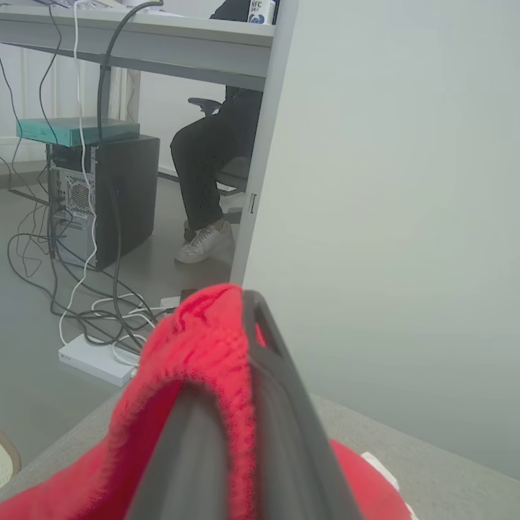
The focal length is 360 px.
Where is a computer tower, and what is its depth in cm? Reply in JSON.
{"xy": [120, 159], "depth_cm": 126.1}
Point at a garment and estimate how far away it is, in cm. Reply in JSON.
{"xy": [216, 139], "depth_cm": 145.0}
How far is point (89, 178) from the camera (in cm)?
114.1
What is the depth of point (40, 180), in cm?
218.3
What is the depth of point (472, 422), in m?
0.581
